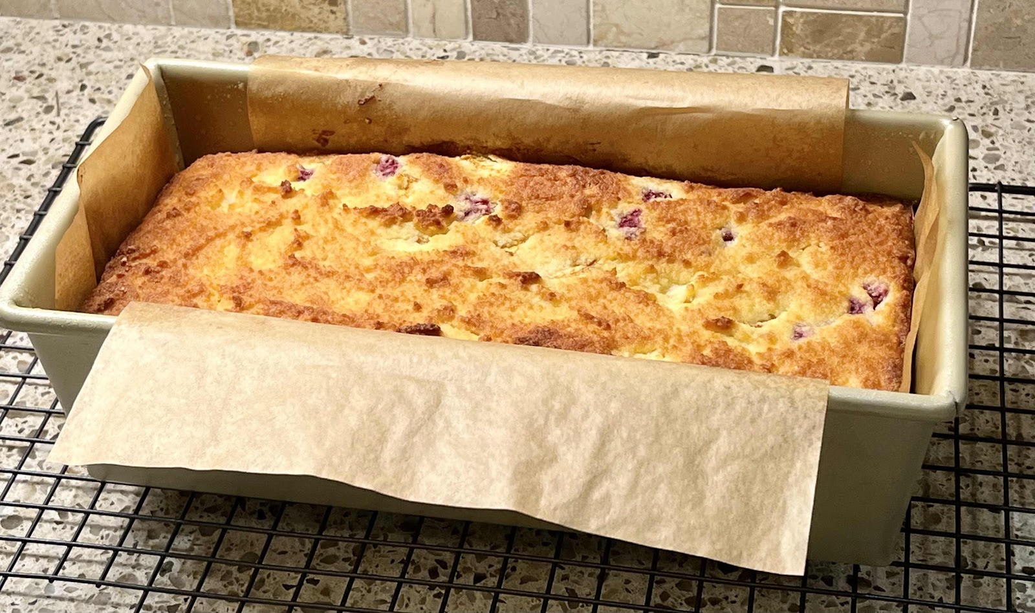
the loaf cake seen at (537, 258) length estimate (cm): 22.9
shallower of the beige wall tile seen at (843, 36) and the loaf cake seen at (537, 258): loaf cake
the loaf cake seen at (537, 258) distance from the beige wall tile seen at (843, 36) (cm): 18.7
